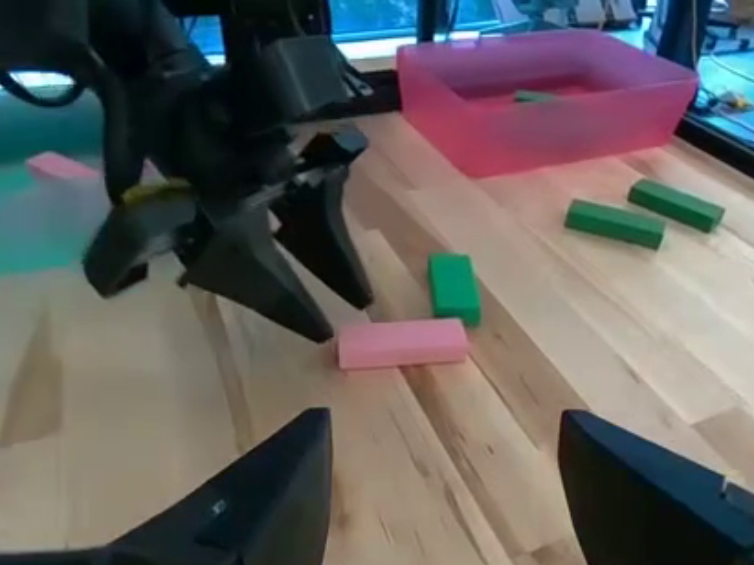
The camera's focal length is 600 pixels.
Prompt: Which side of the green block seen at (688, 210) needs a block so the pink block seen at (402, 342) can't slide sideways into it, left or right, from the camera's view?
Response: Left

Prompt: With image x growing to the right, if the target is the green block seen at (688, 210) and the gripper is at the pink block seen at (402, 342), is the error (target x minus gripper x) positive or negative?
Response: Positive

Prompt: Trimming the image from the top edge downward, which of the pink block seen at (402, 342) or the green block seen at (688, 210) stays visible longer?
Response: The pink block

